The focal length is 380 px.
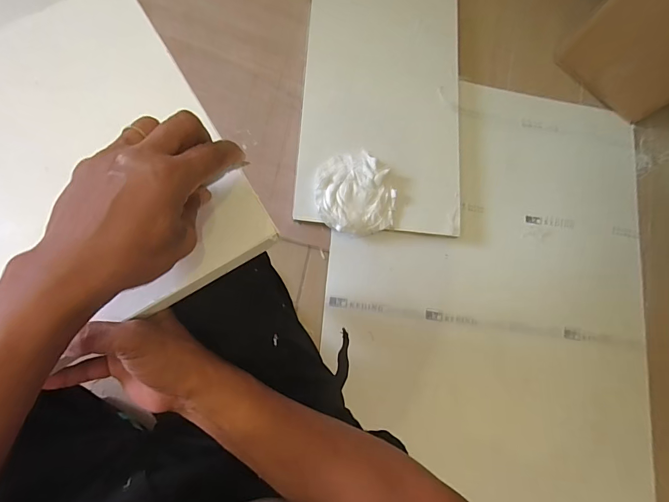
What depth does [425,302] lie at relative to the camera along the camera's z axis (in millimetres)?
862

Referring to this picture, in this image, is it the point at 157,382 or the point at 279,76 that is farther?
the point at 279,76

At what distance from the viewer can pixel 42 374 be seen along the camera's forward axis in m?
0.227

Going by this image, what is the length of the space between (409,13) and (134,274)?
98.3 centimetres

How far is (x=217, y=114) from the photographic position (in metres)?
0.825

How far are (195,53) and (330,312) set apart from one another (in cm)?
64.5

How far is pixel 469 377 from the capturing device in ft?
2.804

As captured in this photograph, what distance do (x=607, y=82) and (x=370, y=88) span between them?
588mm

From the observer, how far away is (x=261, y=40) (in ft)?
3.041

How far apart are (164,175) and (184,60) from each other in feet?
2.362

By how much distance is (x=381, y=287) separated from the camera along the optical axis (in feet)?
2.768

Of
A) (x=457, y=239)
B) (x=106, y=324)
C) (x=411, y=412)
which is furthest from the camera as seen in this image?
(x=457, y=239)

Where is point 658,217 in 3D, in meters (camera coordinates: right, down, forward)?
(0.840, -0.087, 1.044)

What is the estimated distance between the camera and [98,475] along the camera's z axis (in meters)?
0.337

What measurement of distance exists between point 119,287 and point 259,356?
16.1 centimetres

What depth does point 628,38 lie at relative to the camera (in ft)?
2.947

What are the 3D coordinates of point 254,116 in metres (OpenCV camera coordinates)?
(-0.183, -0.305, 0.863)

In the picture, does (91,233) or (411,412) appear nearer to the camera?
(91,233)

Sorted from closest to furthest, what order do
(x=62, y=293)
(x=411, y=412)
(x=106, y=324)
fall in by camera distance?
(x=62, y=293)
(x=106, y=324)
(x=411, y=412)

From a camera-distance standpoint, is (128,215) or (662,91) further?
(662,91)

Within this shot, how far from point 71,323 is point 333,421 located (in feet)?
0.693

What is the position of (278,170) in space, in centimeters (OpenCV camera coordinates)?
(-12.7, -18.0, 85.2)

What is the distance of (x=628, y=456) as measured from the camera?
2.777 ft
